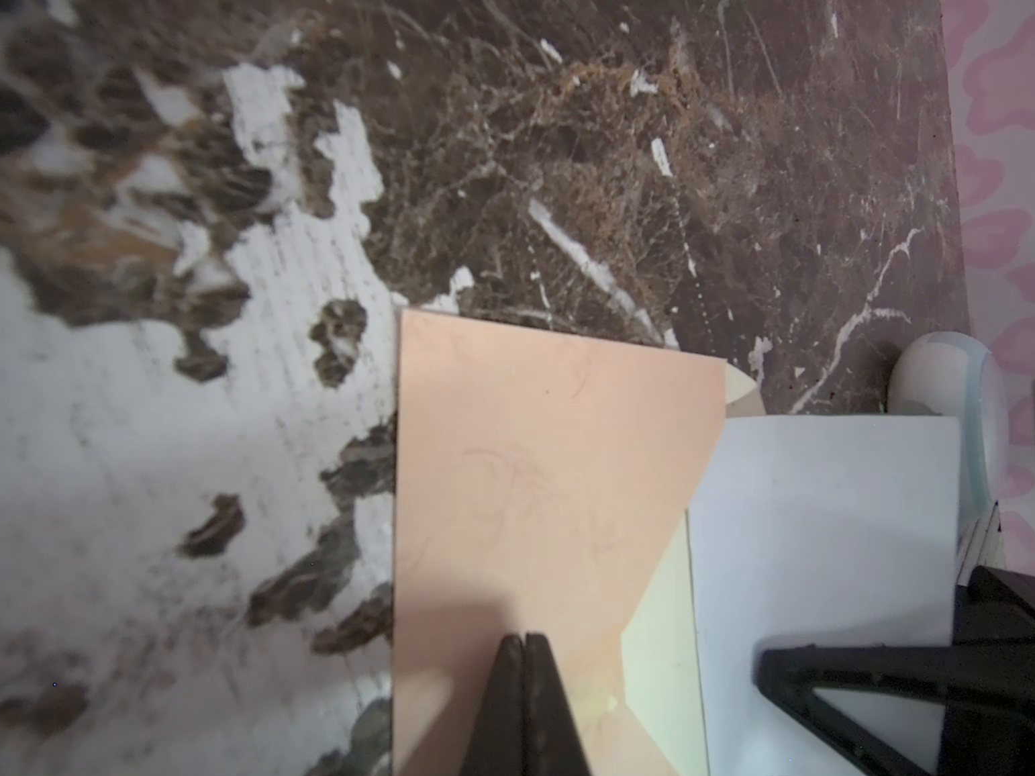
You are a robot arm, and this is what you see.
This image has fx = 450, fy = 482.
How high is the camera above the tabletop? Approx. 8.1 centimetres
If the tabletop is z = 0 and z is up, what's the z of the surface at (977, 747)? Approx. 5.3 centimetres
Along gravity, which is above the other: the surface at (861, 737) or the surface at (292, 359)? The surface at (861, 737)
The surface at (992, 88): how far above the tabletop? Approx. 2.0 centimetres
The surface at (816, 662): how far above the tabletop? Approx. 2.0 centimetres
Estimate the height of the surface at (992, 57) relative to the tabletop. Approx. 2.2 centimetres
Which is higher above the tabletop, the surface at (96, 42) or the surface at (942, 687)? The surface at (942, 687)
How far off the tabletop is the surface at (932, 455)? Approx. 4.8 centimetres
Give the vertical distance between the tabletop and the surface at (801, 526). Approx. 1.9 centimetres
